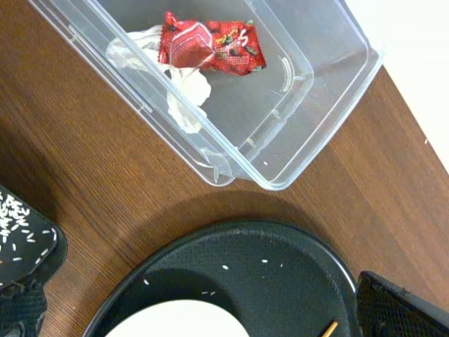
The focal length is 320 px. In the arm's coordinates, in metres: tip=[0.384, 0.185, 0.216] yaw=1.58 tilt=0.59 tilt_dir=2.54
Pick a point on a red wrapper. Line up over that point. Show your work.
Red wrapper: pixel (211, 44)
Spot straight below the gripper: (117, 216)
Error right in the picture ~ 0.083 m
Error up in the picture ~ 0.166 m
Picture right, in the arm's axes = (cos(yaw), sin(yaw)) = (cos(1.58), sin(1.58)) = (-0.009, 1.000)
Picture up, in the arm's axes = (-sin(yaw), cos(yaw)) = (-1.000, -0.009)
Move = error right * picture right + error up * picture up = 0.083 * (-0.009, 1.000) + 0.166 * (-1.000, -0.009) = (-0.167, 0.082) m
New position = tip + move = (0.384, 0.185) + (-0.167, 0.082) = (0.217, 0.267) m
Distance to move = sqrt((-0.167)**2 + 0.082**2) = 0.186 m
Already lined up (within 0.02 m)? 0.186 >= 0.02, so no
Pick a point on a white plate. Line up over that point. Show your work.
White plate: pixel (185, 325)
Spot straight below the gripper: (117, 216)
Error right in the picture ~ 0.067 m
Error up in the picture ~ -0.113 m
Picture right, in the arm's axes = (cos(yaw), sin(yaw)) = (cos(1.58), sin(1.58)) = (-0.009, 1.000)
Picture up, in the arm's axes = (-sin(yaw), cos(yaw)) = (-1.000, -0.009)
Move = error right * picture right + error up * picture up = 0.067 * (-0.009, 1.000) + (-0.113) * (-1.000, -0.009) = (0.112, 0.068) m
New position = tip + move = (0.384, 0.185) + (0.112, 0.068) = (0.496, 0.253) m
Distance to move = sqrt(0.112**2 + 0.068**2) = 0.131 m
Already lined up (within 0.02 m)? 0.131 >= 0.02, so no
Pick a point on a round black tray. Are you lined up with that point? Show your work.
Round black tray: pixel (285, 286)
Spot straight below the gripper: (117, 216)
Error right in the picture ~ 0.193 m
Error up in the picture ~ -0.088 m
Picture right, in the arm's axes = (cos(yaw), sin(yaw)) = (cos(1.58), sin(1.58)) = (-0.009, 1.000)
Picture up, in the arm's axes = (-sin(yaw), cos(yaw)) = (-1.000, -0.009)
Move = error right * picture right + error up * picture up = 0.193 * (-0.009, 1.000) + (-0.088) * (-1.000, -0.009) = (0.086, 0.194) m
New position = tip + move = (0.384, 0.185) + (0.086, 0.194) = (0.470, 0.379) m
Distance to move = sqrt(0.086**2 + 0.194**2) = 0.212 m
Lined up (within 0.02 m)? 0.212 >= 0.02, so no
